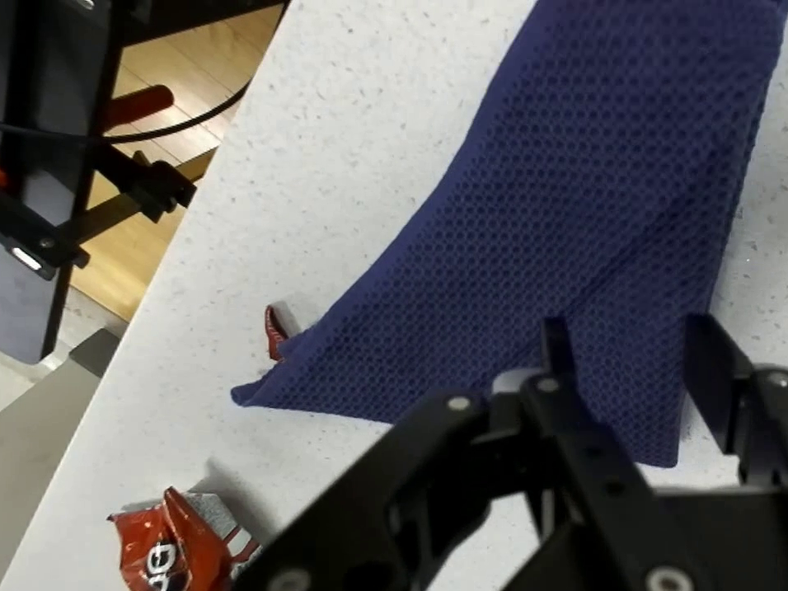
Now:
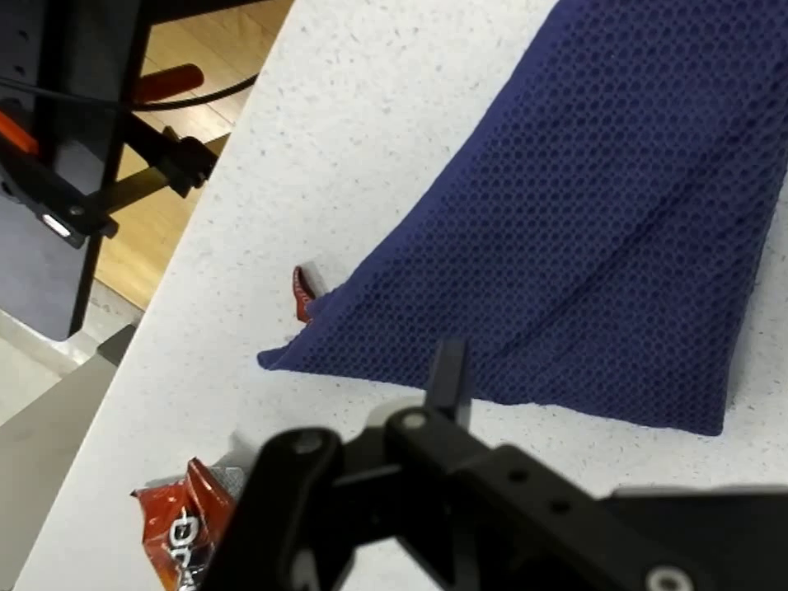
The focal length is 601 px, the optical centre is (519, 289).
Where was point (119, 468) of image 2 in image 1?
[94, 493]
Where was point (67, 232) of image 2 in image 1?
[37, 265]
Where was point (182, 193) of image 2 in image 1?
[154, 218]
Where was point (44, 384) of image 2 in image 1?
[16, 390]
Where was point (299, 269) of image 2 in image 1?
[271, 308]
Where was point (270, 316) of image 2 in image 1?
[244, 351]
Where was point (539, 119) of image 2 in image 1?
[495, 181]
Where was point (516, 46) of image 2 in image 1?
[476, 109]
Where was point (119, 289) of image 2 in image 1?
[90, 293]
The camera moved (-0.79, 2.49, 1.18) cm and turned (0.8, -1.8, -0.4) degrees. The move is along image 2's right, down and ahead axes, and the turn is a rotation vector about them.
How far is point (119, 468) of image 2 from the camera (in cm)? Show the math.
In image 1: (94, 493)
Lens distortion: small
With the camera's turn undone = (94, 493) rotated by (-0.8, 1.8, 0.4) degrees = (118, 495)
Shift in y = 495 - 468 = 27 px
Pixels from centre = 495 - 289 = 206 px
Depth = (focal length * move down - pixels from centre * move ahead) / shift = (601 * 2.49 - 206 * 1.18) / 27 = (1496.49 - 243.08) / 27 = 1253.41 / 27 = 46.4 cm
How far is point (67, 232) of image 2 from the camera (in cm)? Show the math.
In image 1: (37, 265)
Lens distortion: small
With the camera's turn undone = (37, 265) rotated by (-0.8, 1.8, 0.4) degrees = (68, 271)
Shift in y = 271 - 232 = 39 px
Pixels from centre = 271 - 289 = -18 px
Depth = (focal length * move down - pixels from centre * move ahead) / shift = (601 * 2.49 - (-18) * 1.18) / 39 = (1496.49 - (-21.24)) / 39 = 1517.73 / 39 = 38.9 cm
